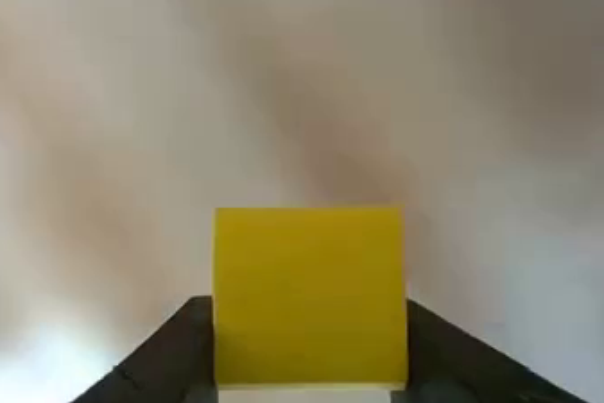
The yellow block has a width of 0.03 m.
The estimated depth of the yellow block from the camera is 0.09 m.
